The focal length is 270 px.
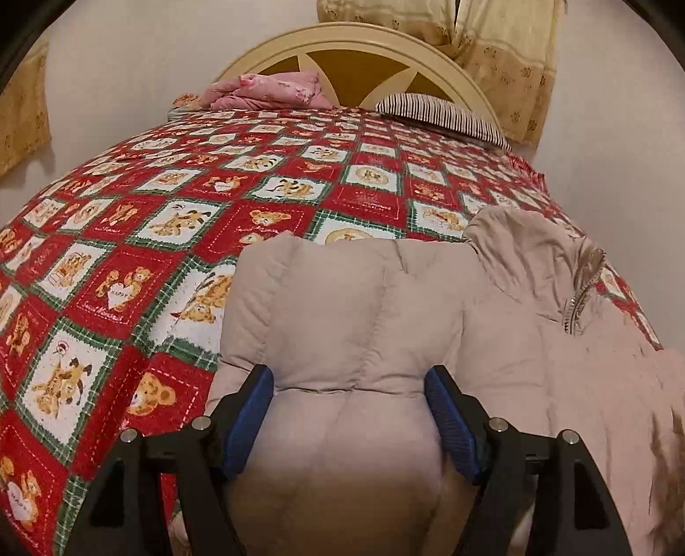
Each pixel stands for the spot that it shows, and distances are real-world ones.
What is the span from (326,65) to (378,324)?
5.100 feet

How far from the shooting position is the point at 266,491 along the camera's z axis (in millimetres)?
73

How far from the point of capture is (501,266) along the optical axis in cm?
22.4

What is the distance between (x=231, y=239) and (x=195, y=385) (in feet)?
0.454

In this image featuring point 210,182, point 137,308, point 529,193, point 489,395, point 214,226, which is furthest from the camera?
point 529,193

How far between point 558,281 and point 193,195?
397 mm

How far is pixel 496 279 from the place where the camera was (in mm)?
213

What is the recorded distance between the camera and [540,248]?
21.0cm

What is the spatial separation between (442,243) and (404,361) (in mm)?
132

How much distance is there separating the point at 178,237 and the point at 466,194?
42.6 centimetres

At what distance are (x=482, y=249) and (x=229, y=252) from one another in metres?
0.230

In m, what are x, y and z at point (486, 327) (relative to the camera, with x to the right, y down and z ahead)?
(0.092, 0.031, 0.156)

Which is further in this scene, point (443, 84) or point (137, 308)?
point (443, 84)

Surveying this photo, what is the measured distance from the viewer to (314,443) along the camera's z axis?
0.091 meters

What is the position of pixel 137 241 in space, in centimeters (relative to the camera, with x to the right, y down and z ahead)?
(-19.5, -3.9, 20.3)

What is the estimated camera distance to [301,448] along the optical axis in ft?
0.290

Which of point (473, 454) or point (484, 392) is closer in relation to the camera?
point (473, 454)

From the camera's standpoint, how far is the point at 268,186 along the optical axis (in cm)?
31.4

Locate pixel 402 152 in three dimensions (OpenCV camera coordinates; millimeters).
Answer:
(133, -284, 555)

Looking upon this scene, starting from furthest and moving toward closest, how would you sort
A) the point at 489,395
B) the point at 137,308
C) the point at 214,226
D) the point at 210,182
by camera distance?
the point at 210,182, the point at 214,226, the point at 137,308, the point at 489,395

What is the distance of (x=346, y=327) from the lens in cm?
12.7

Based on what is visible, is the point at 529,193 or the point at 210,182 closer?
the point at 210,182

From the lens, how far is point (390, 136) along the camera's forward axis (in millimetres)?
718
